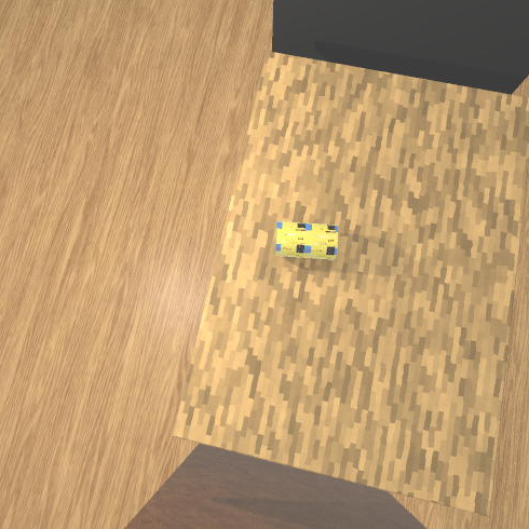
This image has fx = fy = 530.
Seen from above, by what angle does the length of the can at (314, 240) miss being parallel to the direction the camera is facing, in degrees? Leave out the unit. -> 88
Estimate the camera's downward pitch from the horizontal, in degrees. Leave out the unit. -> 79
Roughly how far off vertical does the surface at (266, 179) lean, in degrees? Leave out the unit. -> 90
